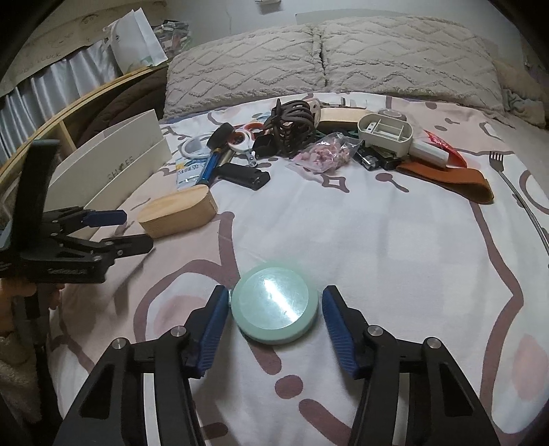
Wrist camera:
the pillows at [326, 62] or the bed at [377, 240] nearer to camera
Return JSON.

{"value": "bed"}

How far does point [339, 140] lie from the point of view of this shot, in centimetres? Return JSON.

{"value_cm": 19.9}

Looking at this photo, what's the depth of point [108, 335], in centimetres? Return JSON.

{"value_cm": 11.3}

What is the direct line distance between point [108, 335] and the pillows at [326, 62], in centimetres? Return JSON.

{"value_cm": 81.8}

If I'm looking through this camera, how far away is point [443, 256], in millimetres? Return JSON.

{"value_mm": 109}

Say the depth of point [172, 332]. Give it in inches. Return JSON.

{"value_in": 2.9}

